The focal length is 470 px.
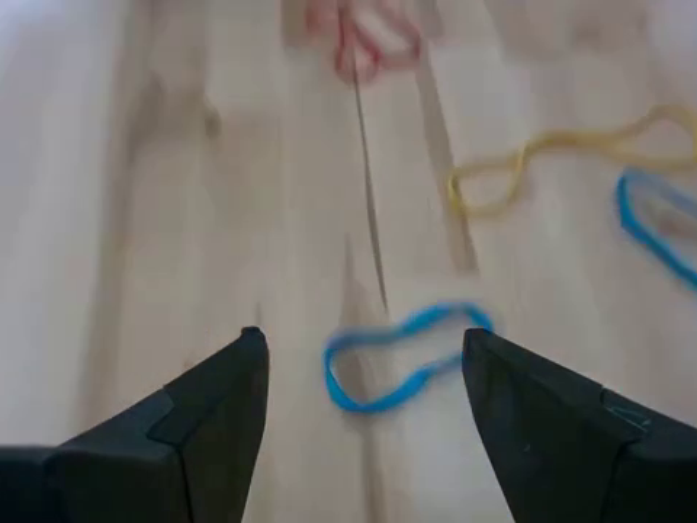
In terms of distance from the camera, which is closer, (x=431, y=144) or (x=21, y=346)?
(x=21, y=346)

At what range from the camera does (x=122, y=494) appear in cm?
4.4

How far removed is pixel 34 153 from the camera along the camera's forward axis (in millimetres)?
244

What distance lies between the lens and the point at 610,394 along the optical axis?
7.5cm

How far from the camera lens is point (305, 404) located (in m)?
0.187

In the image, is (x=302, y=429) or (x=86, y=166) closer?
(x=302, y=429)

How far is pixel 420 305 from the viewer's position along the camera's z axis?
0.208m

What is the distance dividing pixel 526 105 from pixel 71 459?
10.89 inches

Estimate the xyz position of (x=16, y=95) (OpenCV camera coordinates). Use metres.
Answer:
(-0.194, -0.097, 0.264)

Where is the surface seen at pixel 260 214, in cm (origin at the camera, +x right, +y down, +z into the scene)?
(-4.3, -2.3, 22.8)

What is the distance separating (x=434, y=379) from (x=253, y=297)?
0.280 ft

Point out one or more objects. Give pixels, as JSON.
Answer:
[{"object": "blue rubber band", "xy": [401, 356]}]

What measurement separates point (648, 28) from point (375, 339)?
10.34 inches

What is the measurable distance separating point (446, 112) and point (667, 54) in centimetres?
14.1

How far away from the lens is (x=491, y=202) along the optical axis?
23.4 cm

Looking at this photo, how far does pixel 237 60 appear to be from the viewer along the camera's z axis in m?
0.279

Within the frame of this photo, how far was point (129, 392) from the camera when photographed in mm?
188
